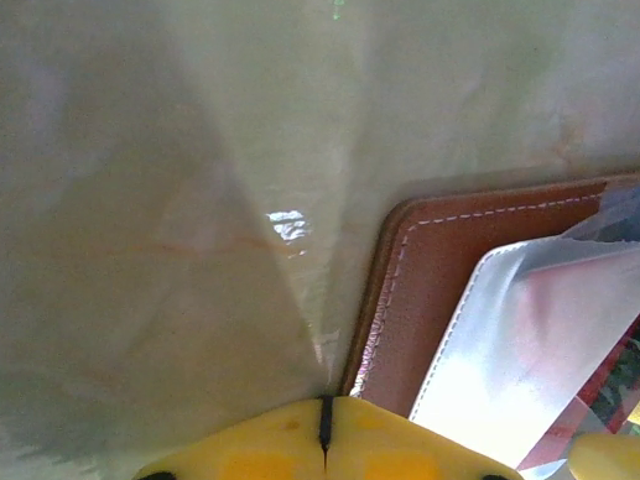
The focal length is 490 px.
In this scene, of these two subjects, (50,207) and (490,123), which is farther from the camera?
(490,123)

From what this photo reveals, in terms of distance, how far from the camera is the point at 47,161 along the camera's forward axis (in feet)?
0.145

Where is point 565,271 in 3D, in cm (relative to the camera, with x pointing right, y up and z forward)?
(5.1, -0.7, 10.1)

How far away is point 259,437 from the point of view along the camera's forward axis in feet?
0.240

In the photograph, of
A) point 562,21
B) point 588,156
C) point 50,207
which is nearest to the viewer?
point 50,207

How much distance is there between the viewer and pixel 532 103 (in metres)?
0.080

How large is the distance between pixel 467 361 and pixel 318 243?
0.052 m

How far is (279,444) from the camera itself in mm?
71

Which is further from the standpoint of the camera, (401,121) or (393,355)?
(393,355)

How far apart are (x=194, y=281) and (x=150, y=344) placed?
0.010 m

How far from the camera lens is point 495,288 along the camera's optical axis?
93mm

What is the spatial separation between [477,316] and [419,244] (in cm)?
2.7

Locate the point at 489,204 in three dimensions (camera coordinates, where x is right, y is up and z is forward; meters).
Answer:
(0.029, 0.006, 0.082)

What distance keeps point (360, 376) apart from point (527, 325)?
0.136 ft

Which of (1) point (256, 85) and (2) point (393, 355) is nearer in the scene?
(1) point (256, 85)

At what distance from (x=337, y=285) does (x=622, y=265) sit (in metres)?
0.075

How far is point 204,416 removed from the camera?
0.245 ft

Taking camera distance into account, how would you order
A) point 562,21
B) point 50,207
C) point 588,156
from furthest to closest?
point 588,156, point 562,21, point 50,207

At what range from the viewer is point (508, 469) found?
2.56 inches

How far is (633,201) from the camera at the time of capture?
0.362ft

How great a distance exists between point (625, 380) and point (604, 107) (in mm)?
85

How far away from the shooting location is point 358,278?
78 millimetres

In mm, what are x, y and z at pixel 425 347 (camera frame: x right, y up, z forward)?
(20, -20, 93)
